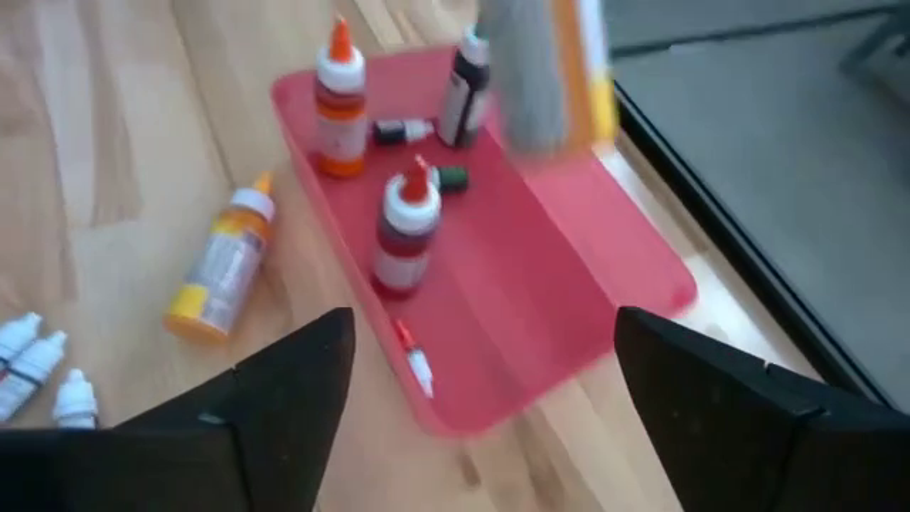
If the arm must stay on the far side of the orange bottle at (343, 64) from the yellow bottle at (206, 305), which side of the orange bottle at (343, 64) should it be on, right or left?
Right.

If you walked around to the far side and faced the camera, would the orange bottle at (343, 64) be on your left or right relative to the yellow bottle at (206, 305)?
Left.

